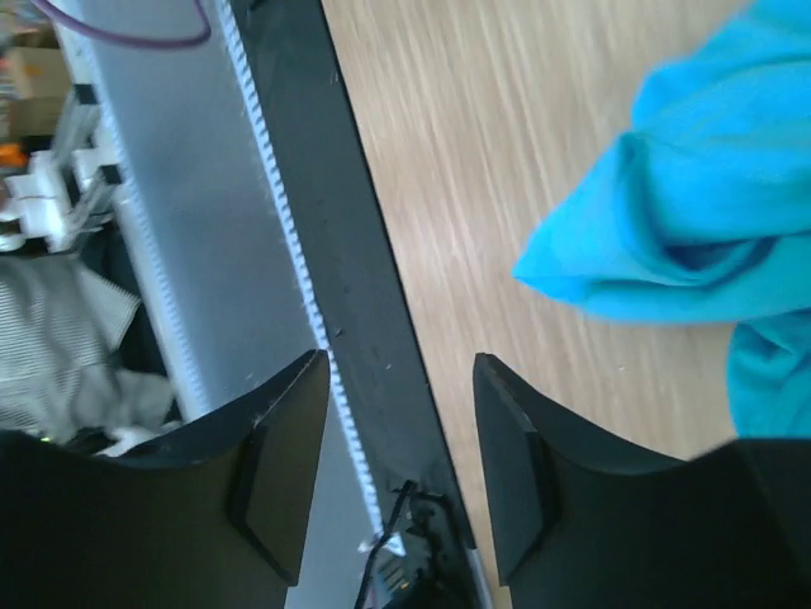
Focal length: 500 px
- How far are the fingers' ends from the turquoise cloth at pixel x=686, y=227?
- 4.4 in
